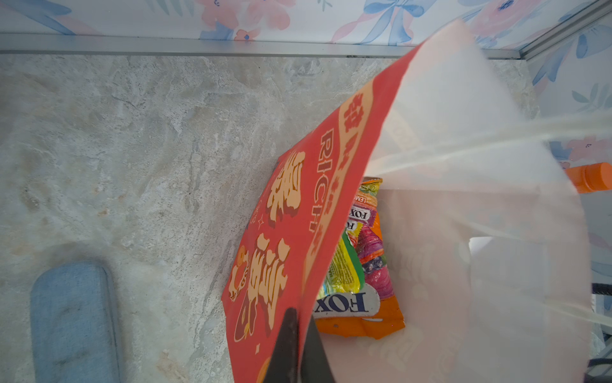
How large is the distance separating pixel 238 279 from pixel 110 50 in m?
0.344

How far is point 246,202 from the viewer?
1.045ft

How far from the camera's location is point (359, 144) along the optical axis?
0.081m

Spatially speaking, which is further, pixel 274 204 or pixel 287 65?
pixel 287 65

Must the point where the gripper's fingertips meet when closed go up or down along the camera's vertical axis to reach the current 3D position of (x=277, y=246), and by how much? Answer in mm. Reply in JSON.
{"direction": "up", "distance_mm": 23}

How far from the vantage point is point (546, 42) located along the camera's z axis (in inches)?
21.67

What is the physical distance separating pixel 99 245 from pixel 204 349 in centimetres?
17.8

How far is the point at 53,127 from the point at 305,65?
0.357 meters

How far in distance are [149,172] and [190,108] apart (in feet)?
0.336

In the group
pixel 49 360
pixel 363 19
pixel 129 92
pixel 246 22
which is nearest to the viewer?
pixel 49 360

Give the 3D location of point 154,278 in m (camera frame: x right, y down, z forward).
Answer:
(-0.188, 0.098, 0.274)

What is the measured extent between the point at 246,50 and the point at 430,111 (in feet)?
1.160

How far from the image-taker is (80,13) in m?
0.273

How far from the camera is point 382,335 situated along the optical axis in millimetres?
225

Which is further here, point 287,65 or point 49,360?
point 287,65

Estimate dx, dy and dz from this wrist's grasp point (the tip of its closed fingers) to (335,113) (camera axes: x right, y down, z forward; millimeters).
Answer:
(18, -89, 12)

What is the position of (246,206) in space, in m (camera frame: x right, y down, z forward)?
(-0.081, 0.014, 0.318)

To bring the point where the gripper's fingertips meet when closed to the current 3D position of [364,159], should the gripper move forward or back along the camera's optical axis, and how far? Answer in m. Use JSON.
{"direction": "back", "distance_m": 0.019}

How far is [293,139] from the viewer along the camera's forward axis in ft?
1.155

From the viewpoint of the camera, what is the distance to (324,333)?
23.1cm

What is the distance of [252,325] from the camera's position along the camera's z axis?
0.411 ft

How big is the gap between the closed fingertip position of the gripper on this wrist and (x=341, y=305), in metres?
0.148

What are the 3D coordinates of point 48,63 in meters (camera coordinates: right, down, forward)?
(-0.318, -0.157, 0.270)

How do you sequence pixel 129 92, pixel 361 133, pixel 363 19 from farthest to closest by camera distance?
pixel 363 19, pixel 129 92, pixel 361 133

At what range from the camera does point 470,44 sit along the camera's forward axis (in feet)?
0.270

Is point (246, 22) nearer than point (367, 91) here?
No

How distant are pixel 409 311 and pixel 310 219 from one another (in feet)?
0.707
